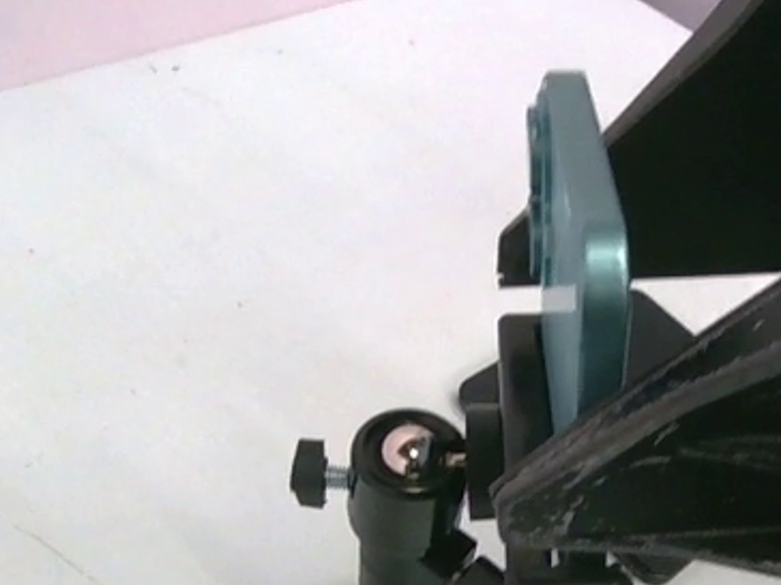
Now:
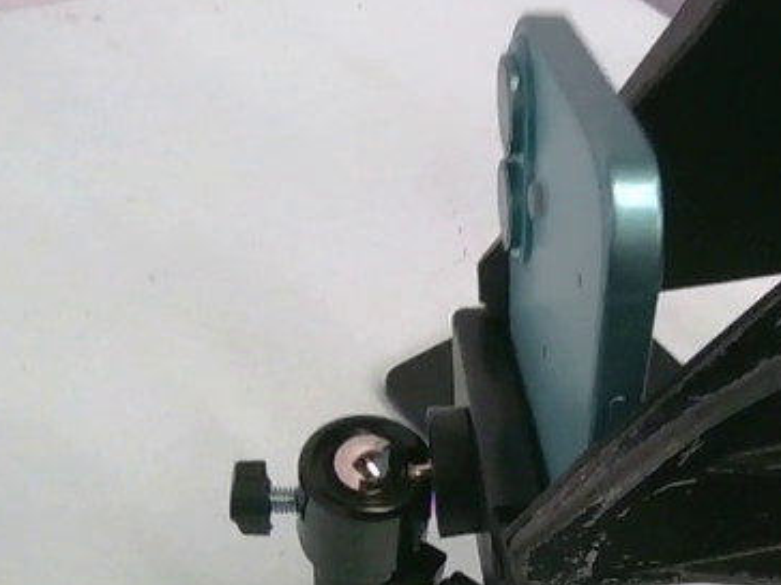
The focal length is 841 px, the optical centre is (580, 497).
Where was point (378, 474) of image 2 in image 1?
moved
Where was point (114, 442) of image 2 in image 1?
[216, 455]
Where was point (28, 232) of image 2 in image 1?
[127, 267]
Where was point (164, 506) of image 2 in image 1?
[264, 513]
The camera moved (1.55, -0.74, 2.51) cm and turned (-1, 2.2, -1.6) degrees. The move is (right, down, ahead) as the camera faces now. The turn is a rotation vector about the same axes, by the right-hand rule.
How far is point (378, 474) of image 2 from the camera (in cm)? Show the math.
Same point in image 1: it moved, so can't triangulate
Estimated depth ≈ 17.0 cm
